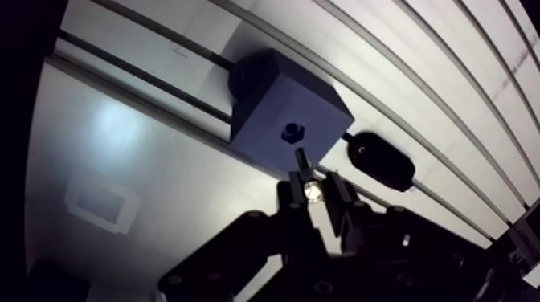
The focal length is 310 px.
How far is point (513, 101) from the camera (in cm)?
30.7
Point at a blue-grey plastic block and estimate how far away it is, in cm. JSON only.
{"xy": [284, 96], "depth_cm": 22.8}
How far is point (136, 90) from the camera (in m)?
0.29
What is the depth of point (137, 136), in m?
0.31
